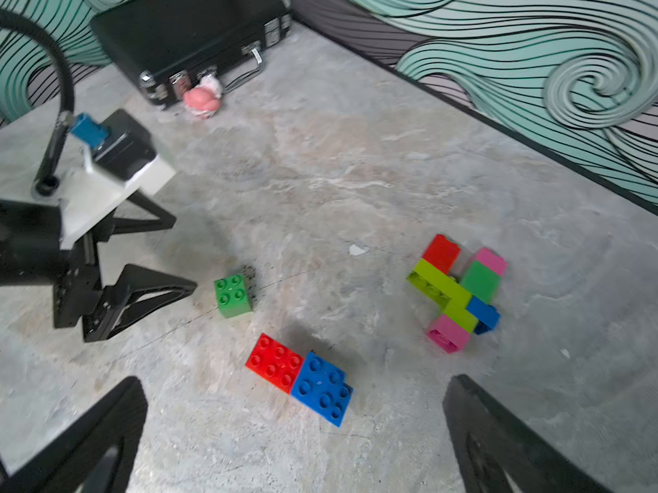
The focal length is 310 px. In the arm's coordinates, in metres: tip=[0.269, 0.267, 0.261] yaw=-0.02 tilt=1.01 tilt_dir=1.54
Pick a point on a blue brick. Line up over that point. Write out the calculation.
Blue brick: at (321, 390)
Spot straight below the gripper: (286, 410)
Gap right in the picture ≈ 0.028 m
Gap up in the picture ≈ 0.012 m
Picture right, in the arm's axes = (cos(yaw), sin(yaw)) = (cos(-0.02), sin(-0.02)) = (1.000, -0.020)
Picture up, in the arm's axes = (-sin(yaw), cos(yaw)) = (0.020, 1.000)
Move = gap right * picture right + gap up * picture up = 0.028 * (1.000, -0.020) + 0.012 * (0.020, 1.000) = (0.028, 0.011) m
Goal = tip + move = (0.269, 0.267) + (0.028, 0.011) = (0.297, 0.278) m
Length of the move = sqrt(0.028^2 + 0.011^2) = 0.030 m
Already lined up (within 0.02 m)? 0.030 >= 0.02, so no
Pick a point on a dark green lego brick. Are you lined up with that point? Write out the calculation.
Dark green lego brick: at (232, 299)
Spot straight below the gripper: (286, 410)
Gap right in the picture ≈ -0.060 m
Gap up in the picture ≈ 0.099 m
Picture right, in the arm's axes = (cos(yaw), sin(yaw)) = (cos(-0.02), sin(-0.02)) = (1.000, -0.020)
Picture up, in the arm's axes = (-sin(yaw), cos(yaw)) = (0.020, 1.000)
Move = gap right * picture right + gap up * picture up = -0.060 * (1.000, -0.020) + 0.099 * (0.020, 1.000) = (-0.058, 0.100) m
Goal = tip + move = (0.269, 0.267) + (-0.058, 0.100) = (0.211, 0.367) m
Length of the move = sqrt((-0.058)^2 + 0.100^2) = 0.116 m
Lined up (within 0.02 m)? 0.116 >= 0.02, so no
